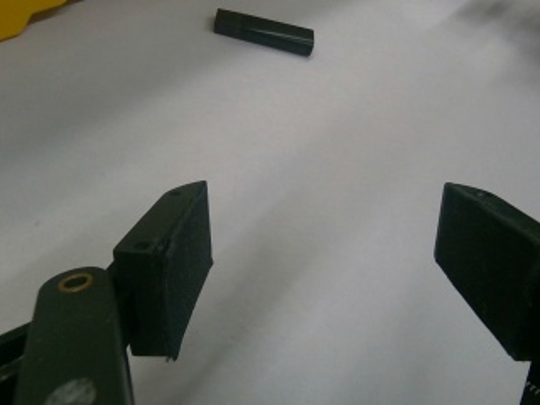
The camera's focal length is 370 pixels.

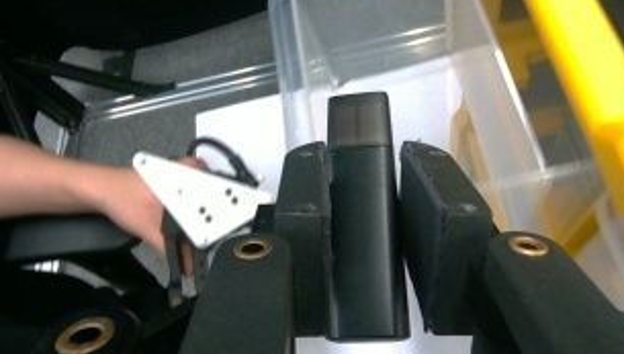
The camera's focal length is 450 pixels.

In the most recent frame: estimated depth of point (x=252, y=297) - 62 mm
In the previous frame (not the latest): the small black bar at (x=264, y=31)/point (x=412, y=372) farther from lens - The small black bar at (x=264, y=31)
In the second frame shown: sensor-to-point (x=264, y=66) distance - 1415 mm
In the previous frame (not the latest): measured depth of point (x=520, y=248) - 72 mm
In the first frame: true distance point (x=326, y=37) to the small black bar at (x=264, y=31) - 50 mm
